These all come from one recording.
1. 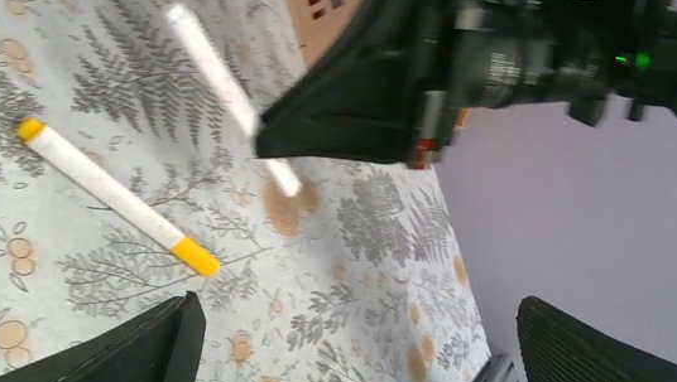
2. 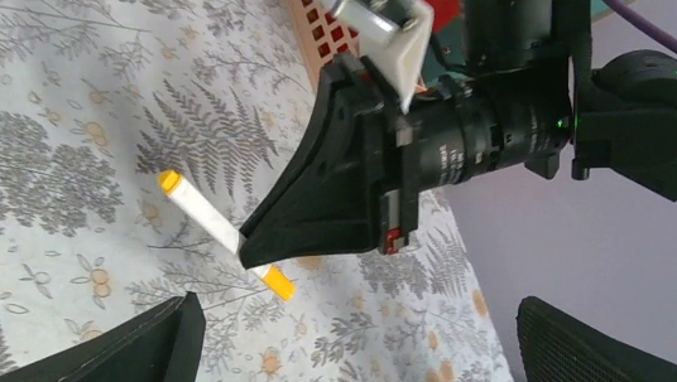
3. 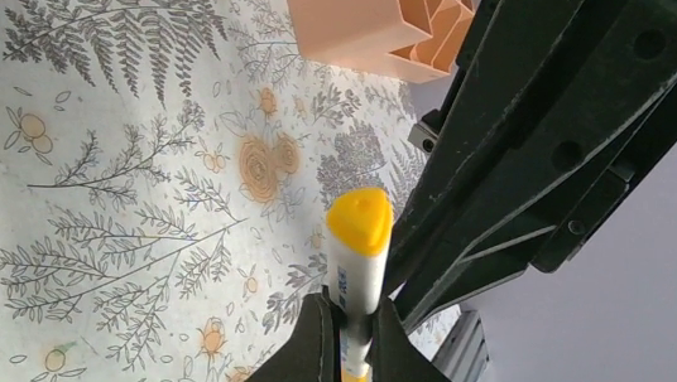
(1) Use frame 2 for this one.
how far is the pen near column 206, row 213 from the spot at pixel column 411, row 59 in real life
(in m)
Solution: roughly 0.132 metres
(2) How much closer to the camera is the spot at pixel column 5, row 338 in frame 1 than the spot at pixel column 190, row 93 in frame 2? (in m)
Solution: 0.217 metres
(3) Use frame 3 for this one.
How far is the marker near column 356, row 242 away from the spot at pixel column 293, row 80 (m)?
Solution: roughly 0.337 metres
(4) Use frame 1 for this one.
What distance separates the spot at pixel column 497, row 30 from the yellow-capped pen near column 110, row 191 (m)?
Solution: roughly 0.204 metres
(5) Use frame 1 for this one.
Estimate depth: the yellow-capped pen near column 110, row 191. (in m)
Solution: roughly 0.272 metres
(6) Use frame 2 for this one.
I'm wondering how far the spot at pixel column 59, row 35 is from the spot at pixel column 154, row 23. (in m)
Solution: roughly 0.090 metres
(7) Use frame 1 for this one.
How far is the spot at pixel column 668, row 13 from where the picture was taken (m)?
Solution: roughly 0.276 metres
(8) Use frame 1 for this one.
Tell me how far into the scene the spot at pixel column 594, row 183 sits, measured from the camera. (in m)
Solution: roughly 0.709 metres
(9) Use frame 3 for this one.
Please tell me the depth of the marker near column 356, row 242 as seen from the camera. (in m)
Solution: roughly 0.106 metres
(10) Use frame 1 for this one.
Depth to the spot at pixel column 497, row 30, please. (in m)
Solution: roughly 0.264 metres
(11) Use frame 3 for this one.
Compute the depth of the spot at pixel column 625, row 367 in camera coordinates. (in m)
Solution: roughly 0.708 metres
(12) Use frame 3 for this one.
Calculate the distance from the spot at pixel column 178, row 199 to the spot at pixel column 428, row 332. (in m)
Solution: roughly 0.377 metres
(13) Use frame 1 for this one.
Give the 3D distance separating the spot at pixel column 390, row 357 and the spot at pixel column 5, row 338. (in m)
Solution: roughly 0.325 metres
